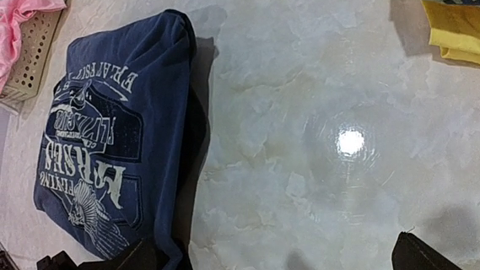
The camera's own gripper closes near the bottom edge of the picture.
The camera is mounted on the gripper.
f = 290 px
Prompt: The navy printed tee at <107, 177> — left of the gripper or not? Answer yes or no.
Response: Yes

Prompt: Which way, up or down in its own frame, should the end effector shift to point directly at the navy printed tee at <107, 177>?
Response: The gripper should go down.

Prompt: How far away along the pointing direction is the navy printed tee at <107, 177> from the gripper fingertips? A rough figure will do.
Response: Estimated 110 mm.

